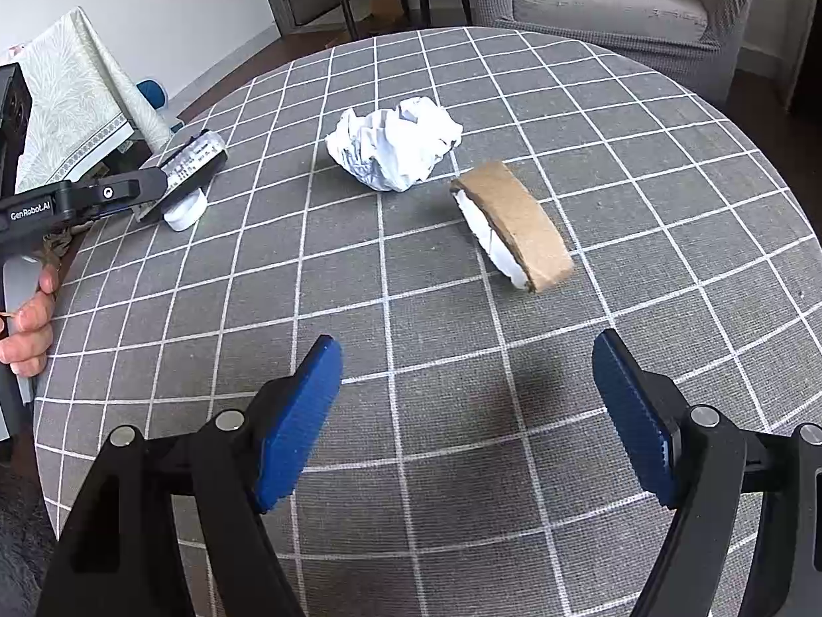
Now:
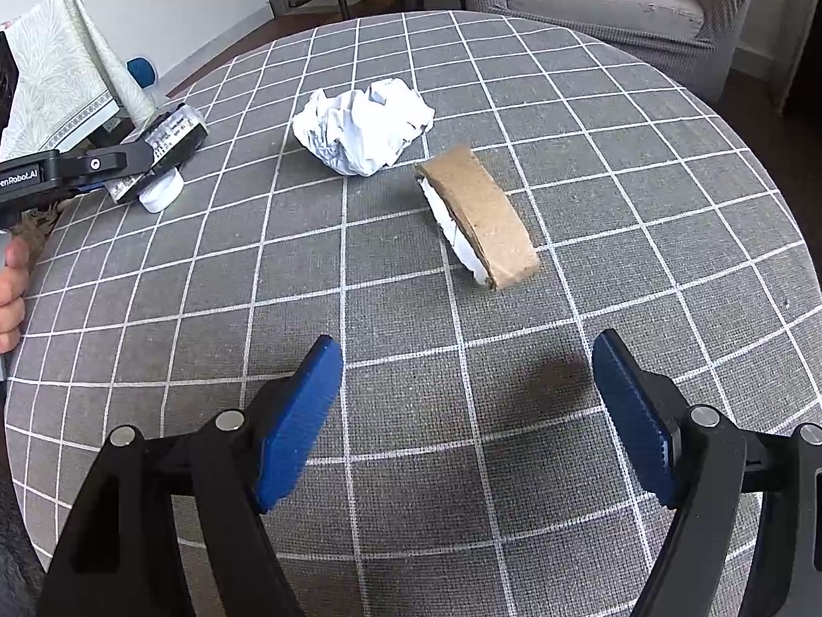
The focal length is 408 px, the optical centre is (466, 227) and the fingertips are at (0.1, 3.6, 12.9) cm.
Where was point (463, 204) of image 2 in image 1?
[501, 214]
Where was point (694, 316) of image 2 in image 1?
[716, 310]
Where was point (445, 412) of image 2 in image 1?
[492, 410]
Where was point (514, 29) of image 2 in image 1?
[528, 43]
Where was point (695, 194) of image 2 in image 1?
[711, 195]
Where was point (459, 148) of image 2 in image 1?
[492, 162]
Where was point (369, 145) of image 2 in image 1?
[403, 162]
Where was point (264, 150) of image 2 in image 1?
[294, 169]
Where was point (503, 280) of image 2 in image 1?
[542, 283]
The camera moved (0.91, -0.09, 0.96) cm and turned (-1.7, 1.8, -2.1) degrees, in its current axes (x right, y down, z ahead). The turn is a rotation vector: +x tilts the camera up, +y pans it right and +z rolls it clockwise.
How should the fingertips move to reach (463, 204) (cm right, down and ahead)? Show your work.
In image 1: (501, 214)
Lens distortion: small
With the camera's turn undone = (501, 214) rotated by (1.7, -1.8, 2.1) degrees = (489, 203)
Shift in x = 489 - 463 = 26 px
Pixels from centre = 489 - 466 = 23 px
Depth = (focal length * move right - pixels from centre * move ahead) / shift = (408 * 0.91 - 23 * 0.96) / 26 = (371.28 - 22.08) / 26 = 349.2 / 26 = 13.4 cm
Right of the camera = (x - centre x) * depth / focal length = (463 - 466) * 13.4 / 408 = -0.1 cm
Down from the camera = (y - centre y) * depth / focal length = (204 - 227) * 13.4 / 408 = -0.8 cm
From the fingertips = (right, down, depth) - fingertips = (-0.1, -0.8, 13.4) - (0.1, 3.6, 12.9) = (-0.2, -4.4, 0.5) cm
Is that point where the fingertips would close? no
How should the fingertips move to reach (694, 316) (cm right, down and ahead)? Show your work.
In image 1: (716, 310)
Lens distortion: too large to triangulate
Depth by eye ~ 12.9 cm
Right of the camera ~ 8.3 cm
Down from the camera ~ 3.3 cm
From the fingertips = (right, down, depth) - fingertips = (8.3, 3.3, 12.9) - (0.1, 3.6, 12.9) = (8.2, -0.3, 0.0) cm
Is that point where the fingertips would close? no
